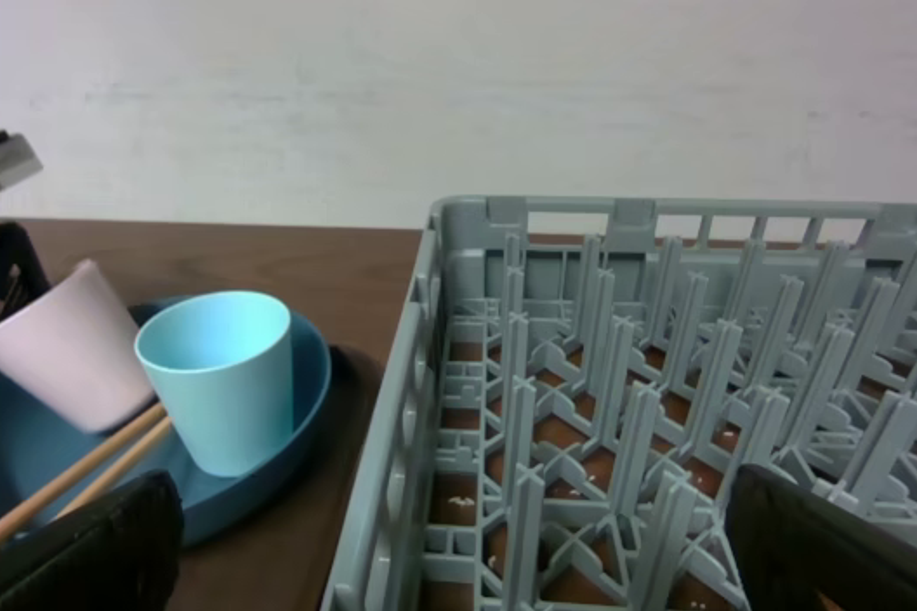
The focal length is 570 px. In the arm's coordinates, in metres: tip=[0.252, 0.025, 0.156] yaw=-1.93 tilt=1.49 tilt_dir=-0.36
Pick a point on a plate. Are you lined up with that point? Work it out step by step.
Plate: pixel (4, 445)
Going straight down, the gripper lands: below the image
Gap right in the image: about -0.249 m
Gap up in the image: about 0.169 m
Image right, in the arm's axes = (cos(yaw), sin(yaw)) = (cos(-1.93), sin(-1.93)) = (-0.352, -0.936)
Image up, in the arm's axes = (-sin(yaw), cos(yaw)) = (0.936, -0.352)
Move = gap right * image right + gap up * image up = -0.249 * (-0.352, -0.936) + 0.169 * (0.936, -0.352) = (0.246, 0.174) m
Goal = tip + move = (0.252, 0.025) + (0.246, 0.174) = (0.498, 0.199) m
Distance to move = sqrt(0.246^2 + 0.174^2) = 0.301 m
Lined up (within 0.02 m)? 0.301 >= 0.02, so no
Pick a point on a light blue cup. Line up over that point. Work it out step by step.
Light blue cup: pixel (212, 346)
Going straight down, the gripper lands: below the image
Gap right in the image: about -0.132 m
Gap up in the image: about 0.199 m
Image right, in the arm's axes = (cos(yaw), sin(yaw)) = (cos(-1.93), sin(-1.93)) = (-0.352, -0.936)
Image up, in the arm's axes = (-sin(yaw), cos(yaw)) = (0.936, -0.352)
Move = gap right * image right + gap up * image up = -0.132 * (-0.352, -0.936) + 0.199 * (0.936, -0.352) = (0.233, 0.054) m
Goal = tip + move = (0.252, 0.025) + (0.233, 0.054) = (0.485, 0.079) m
Distance to move = sqrt(0.233^2 + 0.054^2) = 0.239 m
Lined up before the move (within 0.02 m)? 0.239 >= 0.02, so no
